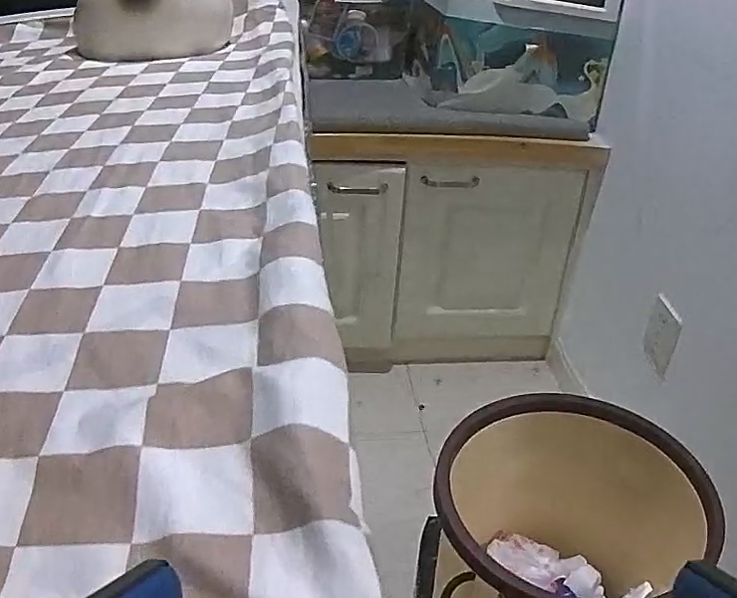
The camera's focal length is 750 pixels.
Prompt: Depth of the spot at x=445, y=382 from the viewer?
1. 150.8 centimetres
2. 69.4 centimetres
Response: 1. 150.8 centimetres

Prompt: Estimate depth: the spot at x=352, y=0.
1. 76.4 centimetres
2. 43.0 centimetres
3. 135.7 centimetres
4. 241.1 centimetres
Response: 3. 135.7 centimetres

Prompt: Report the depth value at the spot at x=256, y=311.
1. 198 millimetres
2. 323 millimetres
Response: 2. 323 millimetres

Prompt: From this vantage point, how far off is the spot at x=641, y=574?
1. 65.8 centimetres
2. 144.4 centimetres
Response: 1. 65.8 centimetres

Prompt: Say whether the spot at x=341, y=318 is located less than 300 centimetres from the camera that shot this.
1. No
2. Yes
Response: 2. Yes

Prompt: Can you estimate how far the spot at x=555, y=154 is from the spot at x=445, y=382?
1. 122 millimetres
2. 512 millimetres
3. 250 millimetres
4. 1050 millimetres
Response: 2. 512 millimetres

